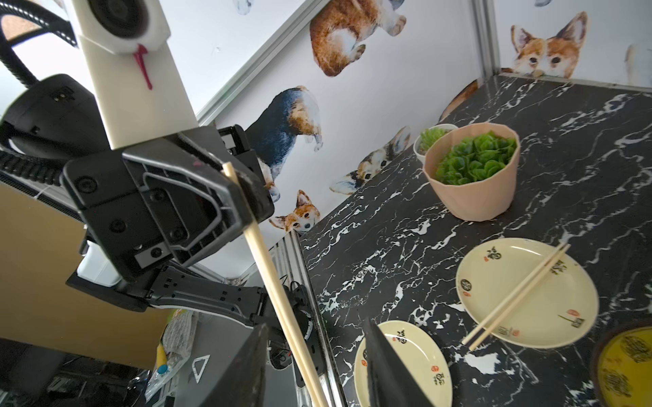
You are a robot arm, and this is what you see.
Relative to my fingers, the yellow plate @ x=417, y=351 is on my right.
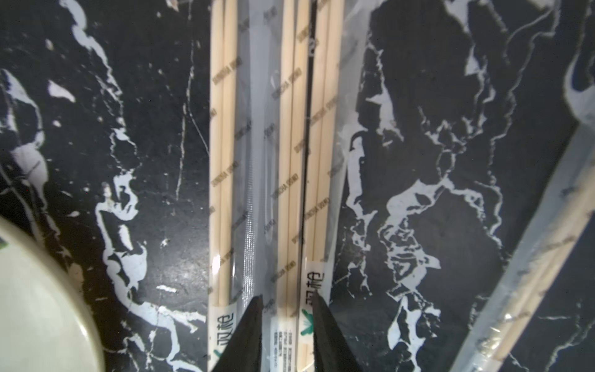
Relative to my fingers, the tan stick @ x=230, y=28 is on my left.
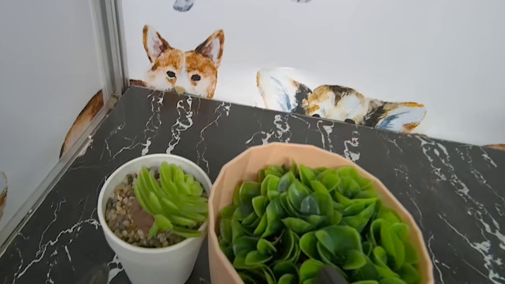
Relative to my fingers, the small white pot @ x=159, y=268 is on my left.
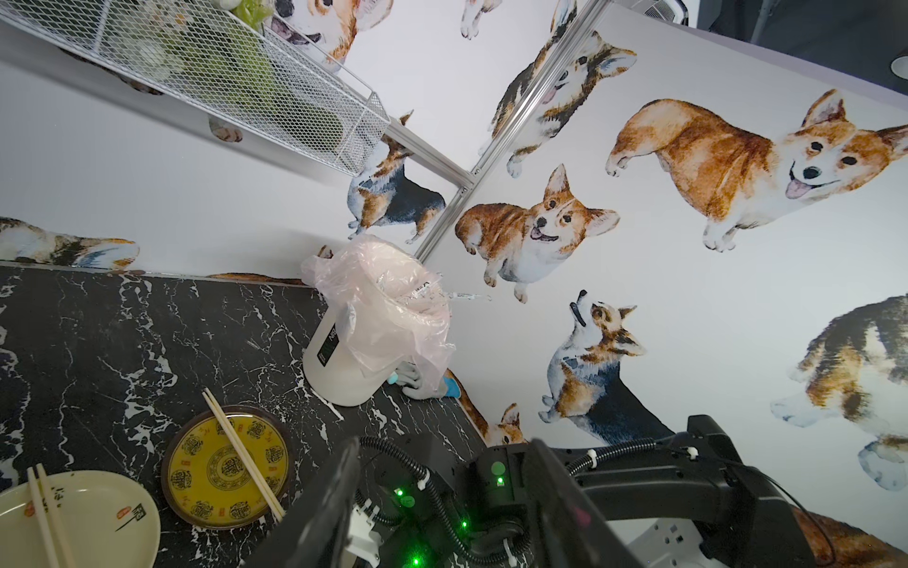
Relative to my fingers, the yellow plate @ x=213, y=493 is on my left.
